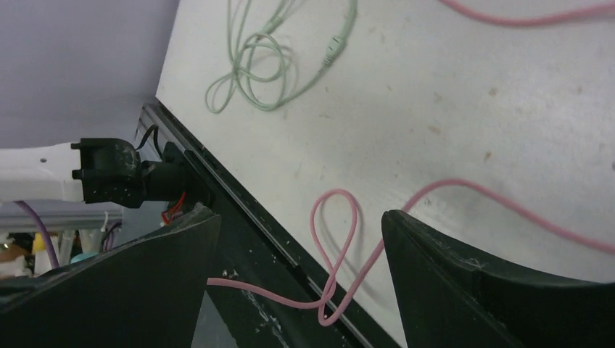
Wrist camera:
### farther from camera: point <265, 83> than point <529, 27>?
Yes.

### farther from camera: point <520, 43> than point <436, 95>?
No.

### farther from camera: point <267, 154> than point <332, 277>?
Yes.

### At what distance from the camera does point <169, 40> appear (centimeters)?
67 cm.

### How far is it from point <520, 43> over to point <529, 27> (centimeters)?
1 cm.

